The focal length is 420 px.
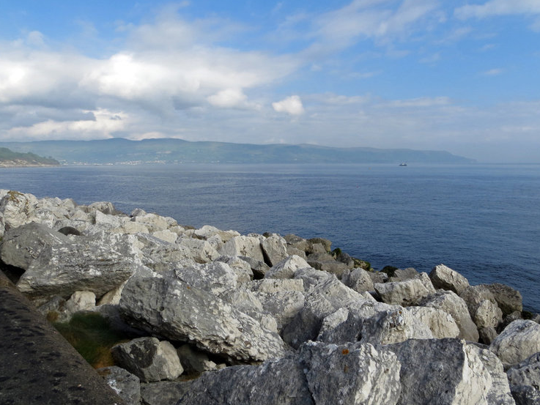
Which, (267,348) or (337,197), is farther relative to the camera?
(337,197)

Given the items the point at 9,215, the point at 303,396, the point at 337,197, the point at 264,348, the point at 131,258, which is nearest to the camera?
the point at 303,396

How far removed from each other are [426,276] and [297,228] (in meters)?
27.9

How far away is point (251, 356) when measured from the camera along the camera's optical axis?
696 cm

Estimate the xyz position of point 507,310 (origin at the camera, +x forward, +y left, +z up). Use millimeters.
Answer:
(17907, -10081, -4579)

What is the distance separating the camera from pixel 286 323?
9591 mm

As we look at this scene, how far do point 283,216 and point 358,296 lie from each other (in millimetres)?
39947

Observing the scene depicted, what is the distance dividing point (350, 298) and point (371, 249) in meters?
25.2

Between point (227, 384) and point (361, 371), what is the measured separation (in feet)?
5.11

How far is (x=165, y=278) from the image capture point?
7112mm

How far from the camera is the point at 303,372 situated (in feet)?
14.7

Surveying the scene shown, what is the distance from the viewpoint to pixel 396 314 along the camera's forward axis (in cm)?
652

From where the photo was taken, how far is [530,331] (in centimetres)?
1035

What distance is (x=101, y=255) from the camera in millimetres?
8908

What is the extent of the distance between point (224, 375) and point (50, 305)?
481cm

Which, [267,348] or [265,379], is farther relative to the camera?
[267,348]

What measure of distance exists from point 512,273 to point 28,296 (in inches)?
1164

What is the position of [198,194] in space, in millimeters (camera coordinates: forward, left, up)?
(76985, 13007, 1436)

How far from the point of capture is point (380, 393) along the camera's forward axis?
163 inches

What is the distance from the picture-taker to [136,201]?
216 feet

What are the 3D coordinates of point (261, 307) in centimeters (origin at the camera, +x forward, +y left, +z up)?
(967, 18, -241)

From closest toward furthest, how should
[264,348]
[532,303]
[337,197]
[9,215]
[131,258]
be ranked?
[264,348]
[131,258]
[9,215]
[532,303]
[337,197]

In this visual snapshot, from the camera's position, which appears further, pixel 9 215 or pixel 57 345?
pixel 9 215
